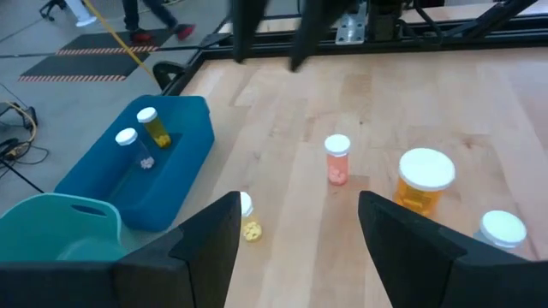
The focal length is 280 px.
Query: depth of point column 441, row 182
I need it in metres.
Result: roughly 0.233 metres
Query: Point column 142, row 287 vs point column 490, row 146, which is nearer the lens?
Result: point column 142, row 287
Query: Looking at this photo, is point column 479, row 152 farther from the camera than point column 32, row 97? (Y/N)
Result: N
